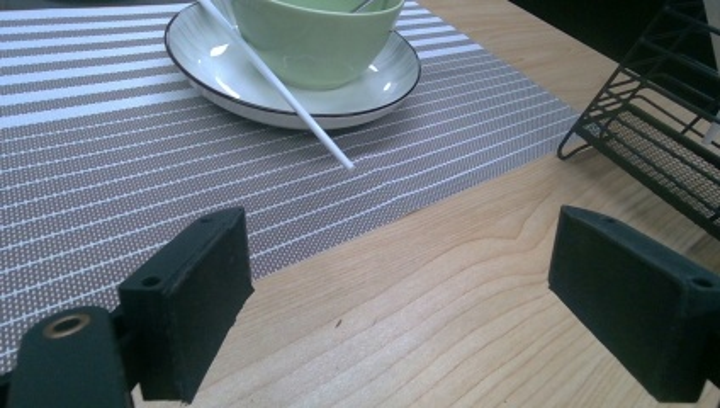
If I'm looking through this camera, how far away is the spot at 372,184? I need it in inches.
About 9.0in
Assess if the spot at 180,75 is at a larger distance from the camera than the spot at 394,189. Answer yes or no.
Yes
Distance from the spot at 158,187 to the spot at 348,356? I need it in inches.
About 5.3in
How do the spot at 17,72 and the spot at 348,356 compare, which is closer to the camera?
The spot at 348,356
how far away is the spot at 158,187 from the camera in this shot
I need it in inches.
About 7.8in
